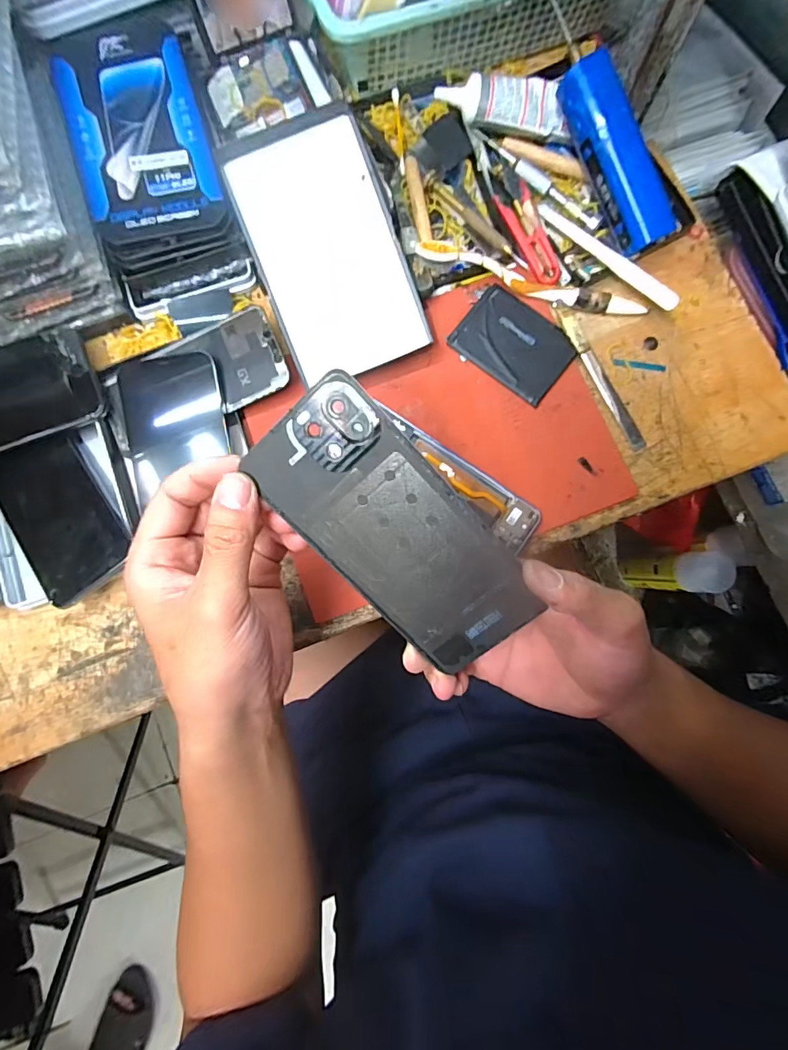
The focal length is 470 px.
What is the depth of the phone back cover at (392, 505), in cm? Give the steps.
Opposite edges: (287, 413), (502, 642)
Real size ≈ 15.4 cm
Apparent size = √((502 − 287)² + (642 − 413)²) = 314 px
Distance = focal length × real size / apparent size = 470 × 15.4 / 314 = 23.1 cm
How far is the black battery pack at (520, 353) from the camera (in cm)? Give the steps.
Opposite edges: (468, 311), (560, 378)
Real size ≈ 8.7 cm
Apparent size = √((560 − 468)² + (378 − 311)²) = 114 px
Distance = focal length × real size / apparent size = 470 × 8.7 / 114 = 35.9 cm
